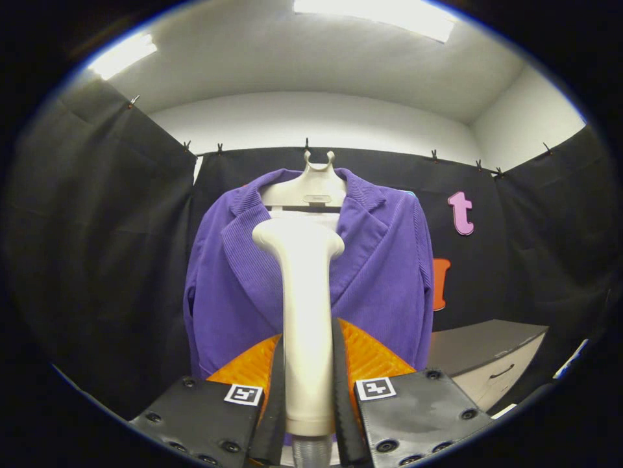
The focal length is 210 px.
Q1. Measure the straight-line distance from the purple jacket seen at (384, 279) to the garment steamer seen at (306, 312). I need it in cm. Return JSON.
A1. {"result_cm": 23.1}

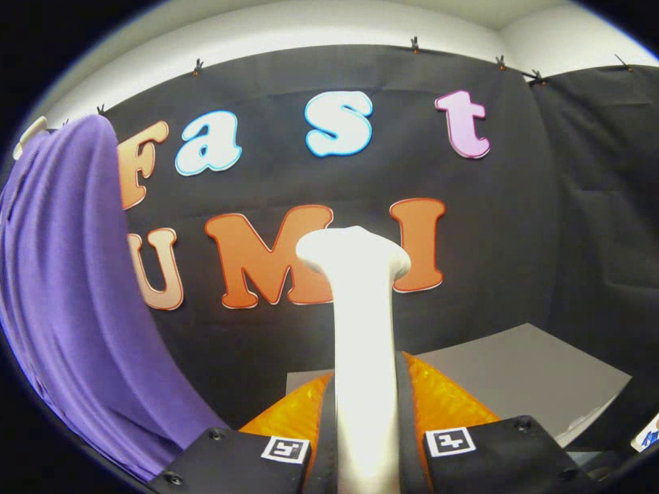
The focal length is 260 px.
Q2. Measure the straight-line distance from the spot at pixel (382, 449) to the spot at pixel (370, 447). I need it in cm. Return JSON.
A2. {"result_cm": 0.5}

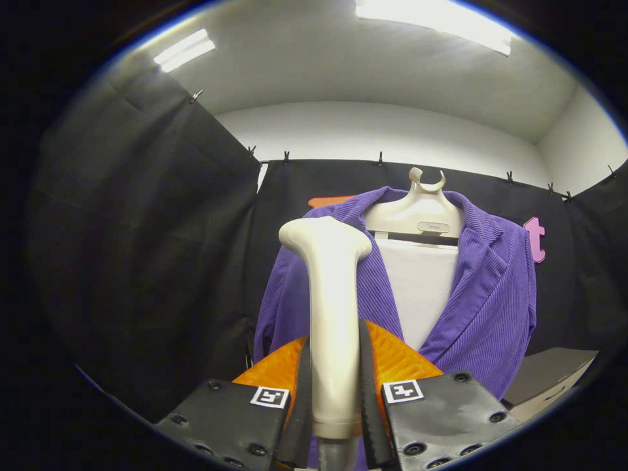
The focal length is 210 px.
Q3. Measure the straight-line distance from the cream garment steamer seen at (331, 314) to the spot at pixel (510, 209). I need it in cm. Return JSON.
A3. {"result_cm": 130.0}

